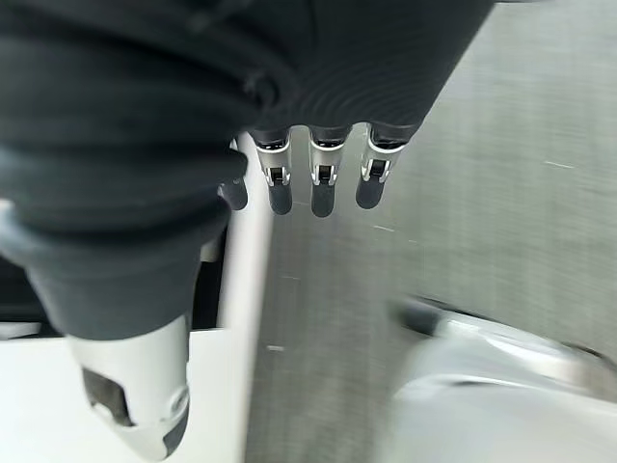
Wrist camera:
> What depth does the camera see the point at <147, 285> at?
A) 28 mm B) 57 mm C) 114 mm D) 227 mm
B) 57 mm
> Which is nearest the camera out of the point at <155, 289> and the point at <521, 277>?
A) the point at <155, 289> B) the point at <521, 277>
A) the point at <155, 289>
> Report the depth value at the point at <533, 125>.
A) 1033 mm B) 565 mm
B) 565 mm
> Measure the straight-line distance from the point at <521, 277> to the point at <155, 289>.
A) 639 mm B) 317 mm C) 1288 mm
A) 639 mm
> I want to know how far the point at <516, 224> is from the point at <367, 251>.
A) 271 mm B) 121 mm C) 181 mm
A) 271 mm
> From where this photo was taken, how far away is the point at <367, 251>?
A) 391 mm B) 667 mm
B) 667 mm
